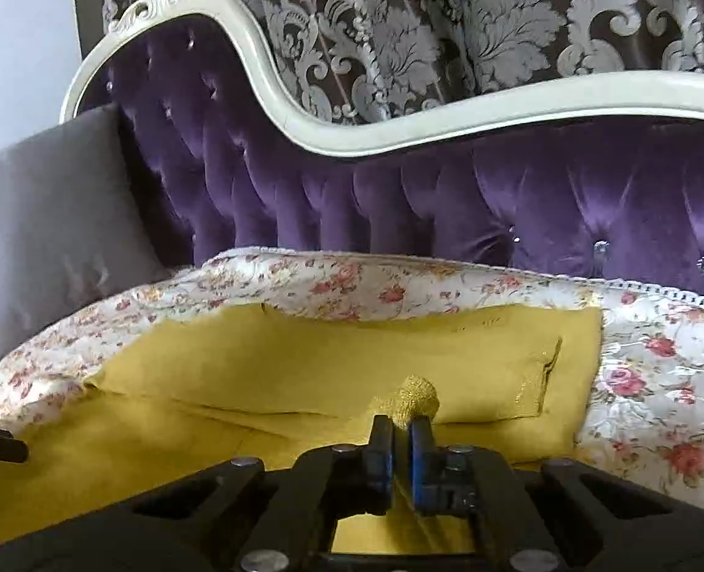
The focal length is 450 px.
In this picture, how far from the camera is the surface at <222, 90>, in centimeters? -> 69 cm
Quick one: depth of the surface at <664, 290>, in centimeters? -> 30 cm
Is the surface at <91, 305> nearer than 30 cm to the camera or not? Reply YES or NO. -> NO
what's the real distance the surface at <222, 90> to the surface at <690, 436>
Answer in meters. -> 0.76 m
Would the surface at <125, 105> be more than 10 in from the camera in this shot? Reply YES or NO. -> YES
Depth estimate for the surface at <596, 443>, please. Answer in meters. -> 0.20 m
